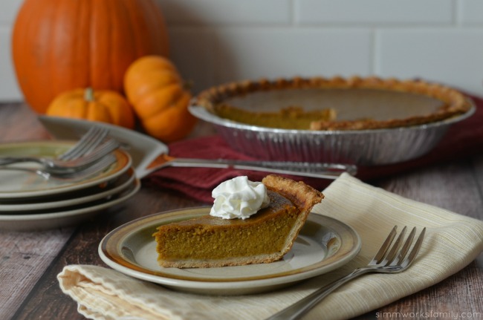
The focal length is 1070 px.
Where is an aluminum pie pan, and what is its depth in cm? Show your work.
Position in the image: (331, 142)
Edges: (191, 113), (467, 117)
Size in pixels = √((467 - 191)² + (117 - 113)²) = 276 px
Actual size ≈ 22.9 cm
Distance from the camera = focal length × actual size / size in pixels = 1070 × 22.9 / 276 = 88.8 cm
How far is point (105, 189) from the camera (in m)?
0.806
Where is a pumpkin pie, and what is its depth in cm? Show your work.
Position in the image: (334, 103)
Edges: (194, 101), (470, 105)
Size in pixels = √((470 - 194)² + (105 - 101)²) = 276 px
Actual size ≈ 25.4 cm
Distance from the camera = focal length × actual size / size in pixels = 1070 × 25.4 / 276 = 98.5 cm
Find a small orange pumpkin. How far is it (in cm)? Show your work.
Position in the image: (93, 107)
Edges: (52, 102), (133, 112)
Size in pixels = √((133 - 52)² + (112 - 102)²) = 82 px
Actual size ≈ 7.9 cm
Distance from the camera = focal length × actual size / size in pixels = 1070 × 7.9 / 82 = 103.1 cm
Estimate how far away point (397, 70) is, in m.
1.206
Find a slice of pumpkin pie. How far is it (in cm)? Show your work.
Position in the image: (239, 225)
Edges: (157, 258), (321, 194)
Size in pixels = √((321 - 157)² + (258 - 194)²) = 176 px
Actual size ≈ 11.3 cm
Distance from the camera = focal length × actual size / size in pixels = 1070 × 11.3 / 176 = 68.7 cm
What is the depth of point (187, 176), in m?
0.881
